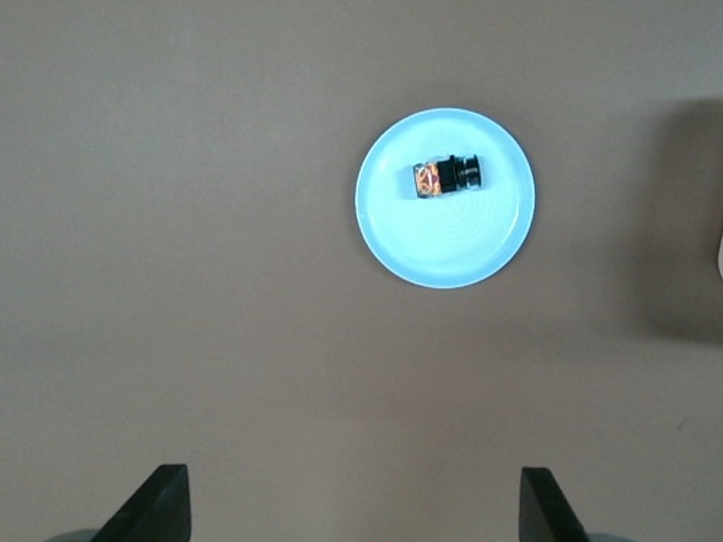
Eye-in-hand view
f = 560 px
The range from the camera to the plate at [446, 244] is twenty-three inches.
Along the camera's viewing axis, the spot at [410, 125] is twenty-three inches out.
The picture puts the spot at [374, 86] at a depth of twenty-three inches.
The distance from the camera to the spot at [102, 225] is twenty-five inches.
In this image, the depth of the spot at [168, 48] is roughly twenty-four inches.
